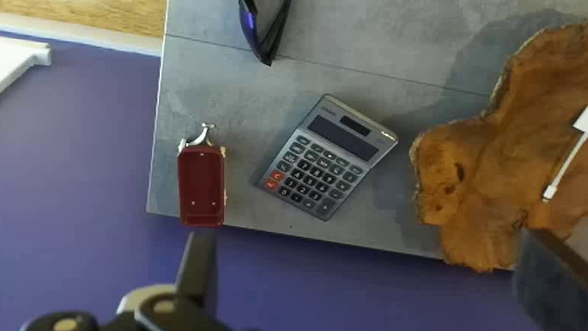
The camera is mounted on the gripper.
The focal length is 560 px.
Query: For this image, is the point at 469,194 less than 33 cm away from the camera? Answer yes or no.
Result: No
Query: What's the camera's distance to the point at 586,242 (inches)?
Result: The point at 586,242 sits about 28.1 in away.
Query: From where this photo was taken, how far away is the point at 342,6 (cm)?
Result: It's 56.4 cm away.
